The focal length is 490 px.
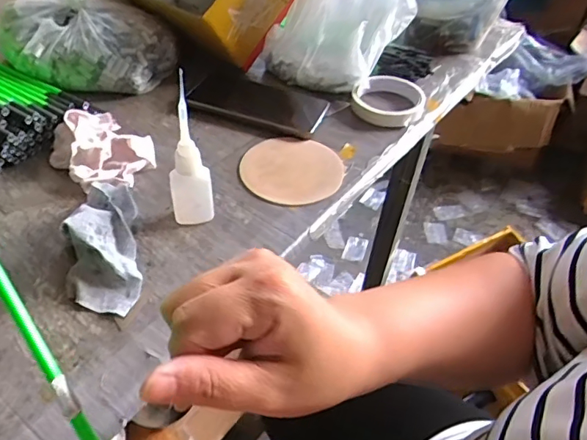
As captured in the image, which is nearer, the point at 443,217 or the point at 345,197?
the point at 345,197

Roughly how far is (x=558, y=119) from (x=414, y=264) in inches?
23.37

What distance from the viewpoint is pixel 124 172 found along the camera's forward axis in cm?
49.0

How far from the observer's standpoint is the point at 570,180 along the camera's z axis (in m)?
1.509

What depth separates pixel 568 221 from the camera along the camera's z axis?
1.469 meters

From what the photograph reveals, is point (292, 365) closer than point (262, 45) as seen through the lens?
Yes

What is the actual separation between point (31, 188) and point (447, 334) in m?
0.408

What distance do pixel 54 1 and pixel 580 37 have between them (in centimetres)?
143.1

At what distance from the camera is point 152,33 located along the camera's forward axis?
1.954 ft

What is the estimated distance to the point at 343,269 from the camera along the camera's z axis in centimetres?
138.9

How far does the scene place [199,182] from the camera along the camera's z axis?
42.3 centimetres

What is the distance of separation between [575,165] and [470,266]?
1.349m

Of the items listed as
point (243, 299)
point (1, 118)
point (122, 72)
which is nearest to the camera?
point (243, 299)

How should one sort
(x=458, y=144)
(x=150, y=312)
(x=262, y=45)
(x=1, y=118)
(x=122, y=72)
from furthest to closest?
1. (x=458, y=144)
2. (x=262, y=45)
3. (x=122, y=72)
4. (x=1, y=118)
5. (x=150, y=312)

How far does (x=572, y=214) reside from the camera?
4.843 feet

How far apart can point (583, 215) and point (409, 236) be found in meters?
0.531

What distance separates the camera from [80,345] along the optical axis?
1.214ft

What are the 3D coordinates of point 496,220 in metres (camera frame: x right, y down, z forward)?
(0.611, 0.001, 1.491)

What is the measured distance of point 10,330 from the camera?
1.220ft

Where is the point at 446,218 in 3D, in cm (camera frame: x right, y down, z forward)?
(46.0, -0.3, 148.7)

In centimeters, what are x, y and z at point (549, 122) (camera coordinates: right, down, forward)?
(74.1, -28.3, 143.1)

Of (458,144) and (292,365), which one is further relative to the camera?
(458,144)

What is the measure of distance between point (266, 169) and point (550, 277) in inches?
11.39
